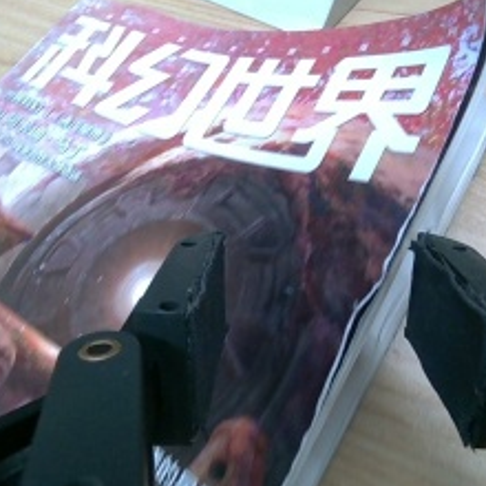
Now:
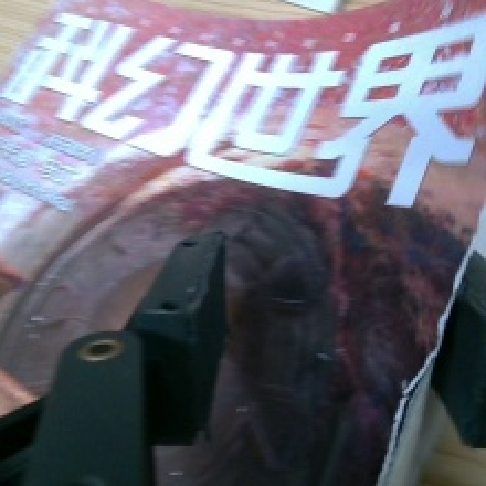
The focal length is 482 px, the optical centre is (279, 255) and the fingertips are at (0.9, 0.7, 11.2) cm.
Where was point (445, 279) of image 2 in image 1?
[390, 233]
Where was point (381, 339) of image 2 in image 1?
[337, 275]
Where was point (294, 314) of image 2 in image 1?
[266, 260]
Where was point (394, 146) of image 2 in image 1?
[357, 136]
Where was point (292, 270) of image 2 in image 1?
[267, 227]
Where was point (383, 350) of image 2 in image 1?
[338, 283]
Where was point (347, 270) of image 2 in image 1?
[313, 226]
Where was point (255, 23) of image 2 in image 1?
[249, 34]
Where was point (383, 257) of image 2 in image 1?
[342, 217]
